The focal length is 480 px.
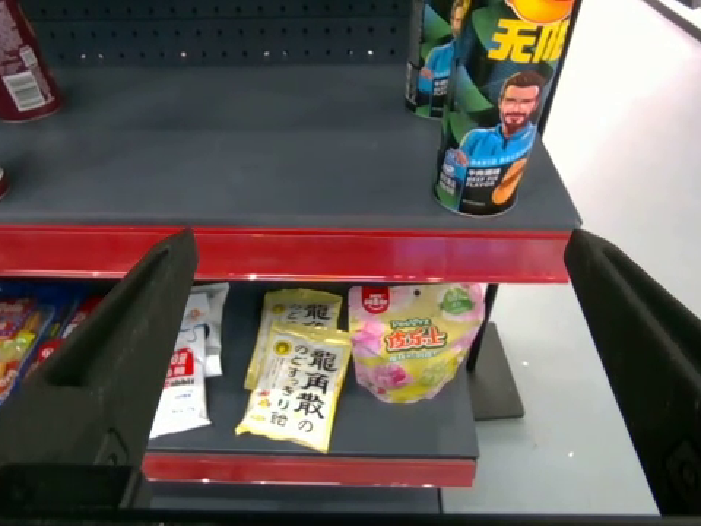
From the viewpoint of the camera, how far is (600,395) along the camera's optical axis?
1377 mm

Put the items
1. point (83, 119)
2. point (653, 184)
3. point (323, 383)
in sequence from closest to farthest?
point (83, 119) → point (323, 383) → point (653, 184)

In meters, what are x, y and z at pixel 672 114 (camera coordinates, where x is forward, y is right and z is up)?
(2.354, 1.600, 0.737)

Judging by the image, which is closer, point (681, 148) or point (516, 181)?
point (516, 181)

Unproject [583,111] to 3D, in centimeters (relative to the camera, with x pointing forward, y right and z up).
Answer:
(235.0, 115.5, 75.0)

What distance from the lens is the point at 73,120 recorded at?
0.47 metres

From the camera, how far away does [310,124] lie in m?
0.46

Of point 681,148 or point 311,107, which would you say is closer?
point 311,107

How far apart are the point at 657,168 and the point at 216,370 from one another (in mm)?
2143

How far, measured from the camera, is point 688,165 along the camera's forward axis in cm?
210.3

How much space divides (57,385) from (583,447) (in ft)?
4.81

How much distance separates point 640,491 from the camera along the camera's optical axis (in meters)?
1.20

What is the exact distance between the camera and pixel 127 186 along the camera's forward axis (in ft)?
1.27

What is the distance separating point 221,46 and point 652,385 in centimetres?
57.1

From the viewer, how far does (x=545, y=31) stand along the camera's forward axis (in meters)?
0.27

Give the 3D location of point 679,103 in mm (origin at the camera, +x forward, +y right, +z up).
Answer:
(2412, 1677, 815)

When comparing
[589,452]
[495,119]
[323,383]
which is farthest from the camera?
[589,452]

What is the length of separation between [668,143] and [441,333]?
2169mm

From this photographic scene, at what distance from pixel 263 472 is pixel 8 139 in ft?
1.76

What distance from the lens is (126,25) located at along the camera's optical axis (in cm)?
52.7

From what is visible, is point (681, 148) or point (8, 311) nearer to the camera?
point (8, 311)

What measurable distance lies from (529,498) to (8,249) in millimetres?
1259

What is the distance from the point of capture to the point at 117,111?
18.90 inches
